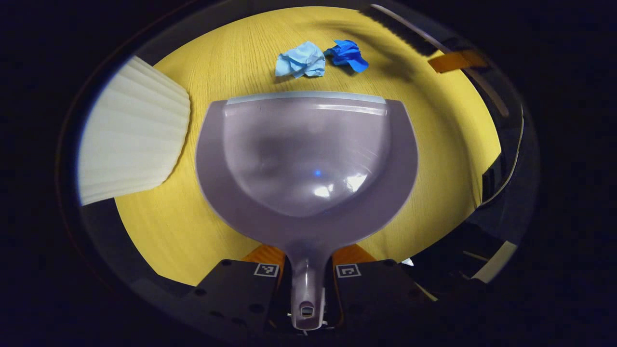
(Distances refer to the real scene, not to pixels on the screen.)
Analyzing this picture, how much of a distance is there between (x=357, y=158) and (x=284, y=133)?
8.8cm

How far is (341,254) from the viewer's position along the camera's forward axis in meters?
0.099

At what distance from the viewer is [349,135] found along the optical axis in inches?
6.63

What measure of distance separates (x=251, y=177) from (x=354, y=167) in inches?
4.48

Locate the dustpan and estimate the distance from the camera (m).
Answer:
(306,159), 0.170 m

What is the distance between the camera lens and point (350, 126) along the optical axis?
167 mm

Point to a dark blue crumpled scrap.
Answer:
(347, 54)

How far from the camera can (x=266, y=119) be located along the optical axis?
0.162 meters

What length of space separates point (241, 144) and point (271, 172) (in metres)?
0.052

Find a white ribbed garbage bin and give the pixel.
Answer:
(132, 137)

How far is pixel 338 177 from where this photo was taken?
0.169 meters

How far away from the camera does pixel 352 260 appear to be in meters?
0.092

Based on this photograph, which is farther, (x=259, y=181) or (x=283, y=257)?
(x=259, y=181)

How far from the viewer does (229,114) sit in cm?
15.6

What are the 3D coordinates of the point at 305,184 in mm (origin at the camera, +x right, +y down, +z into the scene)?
(-7, 9, 168)

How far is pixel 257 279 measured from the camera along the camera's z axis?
0.063 metres

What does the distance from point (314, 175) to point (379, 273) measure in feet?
0.416

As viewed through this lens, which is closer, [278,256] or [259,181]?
[278,256]

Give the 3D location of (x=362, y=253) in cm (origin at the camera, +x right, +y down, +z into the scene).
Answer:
(3.8, 6.5, 10.0)
